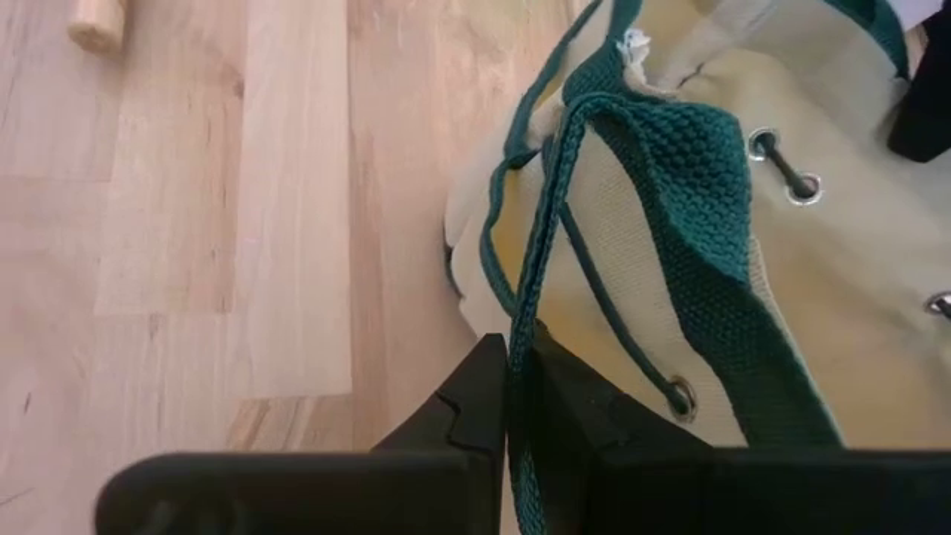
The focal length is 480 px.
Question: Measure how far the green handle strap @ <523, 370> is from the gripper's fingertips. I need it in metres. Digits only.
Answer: 0.016

